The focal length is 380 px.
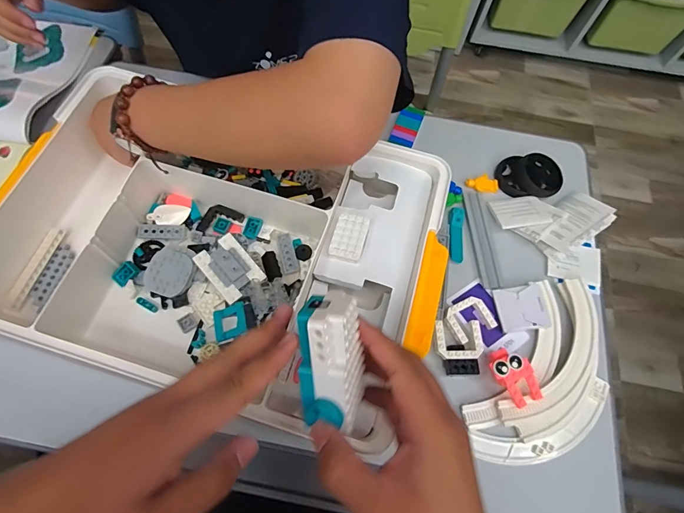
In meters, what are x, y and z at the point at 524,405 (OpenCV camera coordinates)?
(0.174, 0.143, 0.373)

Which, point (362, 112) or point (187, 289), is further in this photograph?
point (187, 289)

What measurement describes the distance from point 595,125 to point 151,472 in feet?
5.274

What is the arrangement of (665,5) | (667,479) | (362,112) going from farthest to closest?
(665,5) > (667,479) > (362,112)

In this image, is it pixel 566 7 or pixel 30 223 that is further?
pixel 566 7

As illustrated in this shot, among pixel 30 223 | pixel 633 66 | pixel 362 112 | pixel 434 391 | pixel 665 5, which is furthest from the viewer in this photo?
pixel 633 66

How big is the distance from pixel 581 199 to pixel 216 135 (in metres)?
0.441

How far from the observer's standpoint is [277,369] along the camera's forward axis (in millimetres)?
225

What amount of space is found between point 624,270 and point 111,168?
1.302m

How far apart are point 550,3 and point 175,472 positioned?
1.587 metres

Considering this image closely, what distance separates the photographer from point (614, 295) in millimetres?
1129

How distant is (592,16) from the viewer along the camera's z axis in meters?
1.238

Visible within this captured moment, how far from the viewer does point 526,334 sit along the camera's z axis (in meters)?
0.427

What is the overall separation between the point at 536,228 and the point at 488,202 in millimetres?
63

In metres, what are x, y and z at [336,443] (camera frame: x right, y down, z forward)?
(-0.003, 0.106, 0.216)

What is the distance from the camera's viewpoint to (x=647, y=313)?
3.617ft

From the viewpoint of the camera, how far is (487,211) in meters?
0.481

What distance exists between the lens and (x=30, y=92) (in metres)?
0.480

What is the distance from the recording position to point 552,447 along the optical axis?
379mm

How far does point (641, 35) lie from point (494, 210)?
129.3cm

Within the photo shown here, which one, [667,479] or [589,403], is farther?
[667,479]

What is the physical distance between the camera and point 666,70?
1.352 metres

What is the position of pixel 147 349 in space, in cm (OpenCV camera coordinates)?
(-19.5, 9.4, 38.0)
